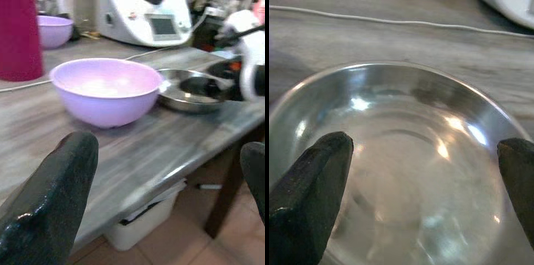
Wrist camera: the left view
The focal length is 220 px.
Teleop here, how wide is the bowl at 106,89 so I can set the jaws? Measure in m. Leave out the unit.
0.120
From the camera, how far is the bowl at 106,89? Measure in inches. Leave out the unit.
13.8
